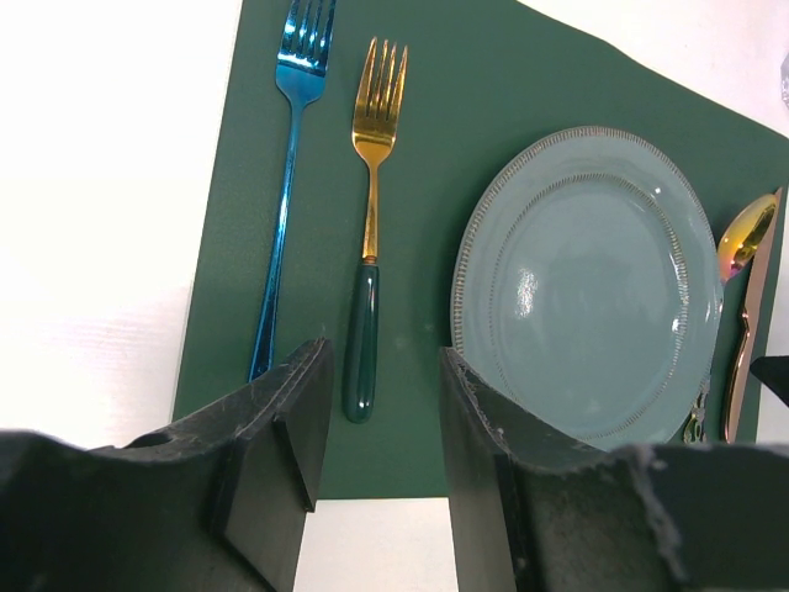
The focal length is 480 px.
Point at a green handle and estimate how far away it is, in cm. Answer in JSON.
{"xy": [363, 338], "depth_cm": 24.9}
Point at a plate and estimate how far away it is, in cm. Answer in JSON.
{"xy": [587, 290], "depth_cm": 30.9}
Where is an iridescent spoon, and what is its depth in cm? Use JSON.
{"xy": [737, 246], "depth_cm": 35.6}
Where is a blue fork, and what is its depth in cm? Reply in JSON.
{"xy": [302, 58], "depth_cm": 23.1}
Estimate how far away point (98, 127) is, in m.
0.203
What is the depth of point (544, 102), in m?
0.297
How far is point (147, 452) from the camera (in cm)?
6.6
